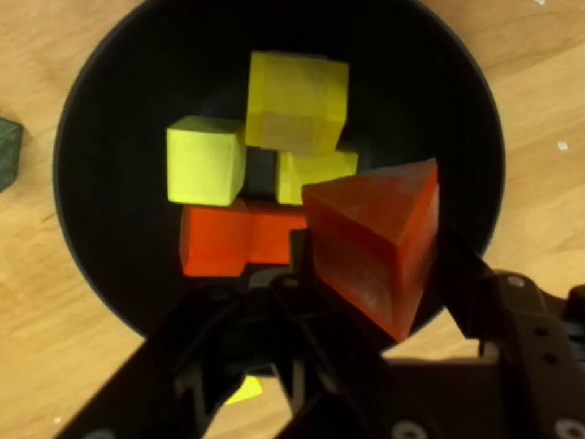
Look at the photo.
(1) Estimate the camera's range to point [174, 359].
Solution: 9 centimeters
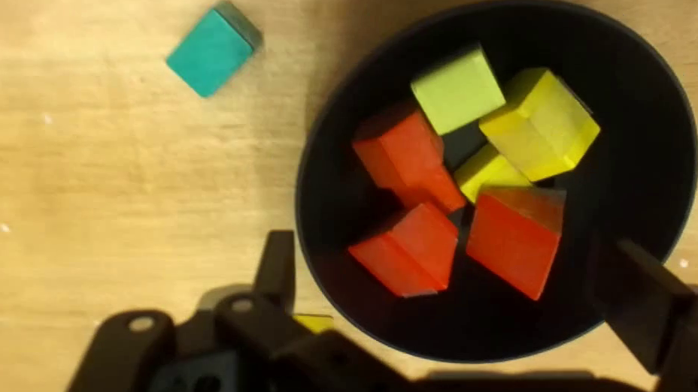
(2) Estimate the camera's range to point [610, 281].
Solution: 15 centimeters
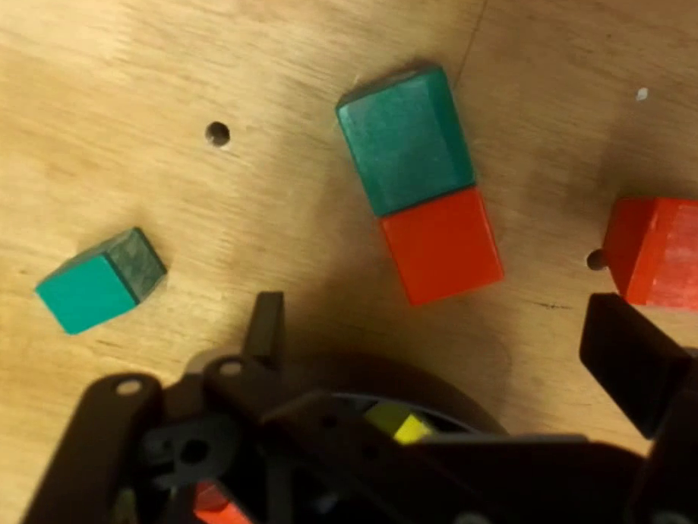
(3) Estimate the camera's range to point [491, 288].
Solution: 23 centimeters
